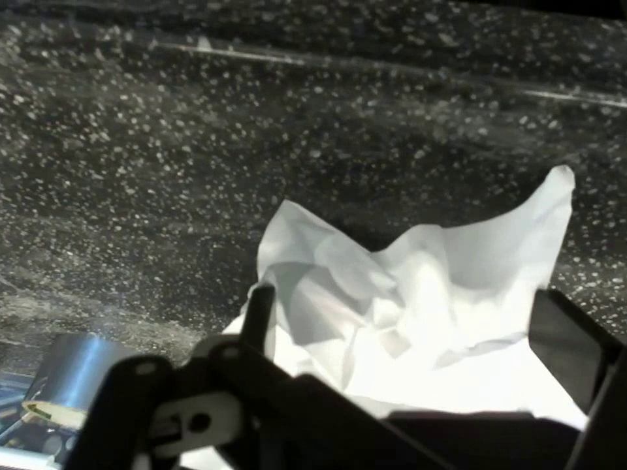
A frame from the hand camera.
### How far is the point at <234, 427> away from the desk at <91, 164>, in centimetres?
Approx. 12.0 cm.

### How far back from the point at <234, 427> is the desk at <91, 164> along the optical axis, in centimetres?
Approx. 7.7 cm.

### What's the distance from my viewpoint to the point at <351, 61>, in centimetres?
Approx. 12.3 cm.

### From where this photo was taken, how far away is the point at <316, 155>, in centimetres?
Approx. 15.0 cm.

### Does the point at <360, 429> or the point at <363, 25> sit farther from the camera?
The point at <363, 25>.

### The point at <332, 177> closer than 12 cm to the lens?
No.

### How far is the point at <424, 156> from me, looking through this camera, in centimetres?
Approx. 14.3 cm.

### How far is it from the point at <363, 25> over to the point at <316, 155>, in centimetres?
Approx. 4.1 cm.

